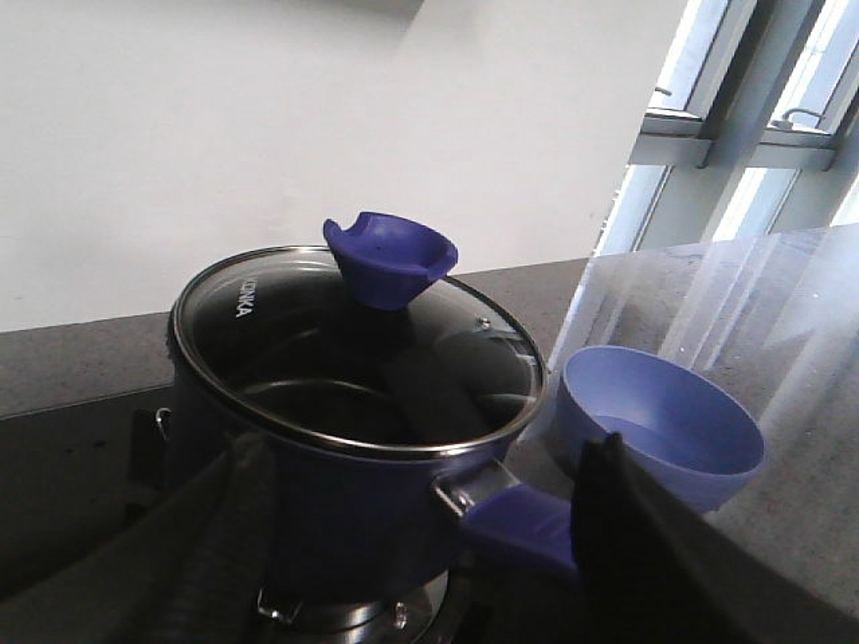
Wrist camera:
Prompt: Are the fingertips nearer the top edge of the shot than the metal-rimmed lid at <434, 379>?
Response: No.

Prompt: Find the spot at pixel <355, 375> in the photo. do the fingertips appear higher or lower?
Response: The fingertips are lower in the photo.

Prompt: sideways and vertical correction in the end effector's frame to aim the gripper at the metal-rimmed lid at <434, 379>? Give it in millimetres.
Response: Move 4 mm right and 57 mm down.

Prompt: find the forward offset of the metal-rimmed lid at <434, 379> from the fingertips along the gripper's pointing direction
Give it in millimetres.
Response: The metal-rimmed lid at <434, 379> is 147 mm ahead.

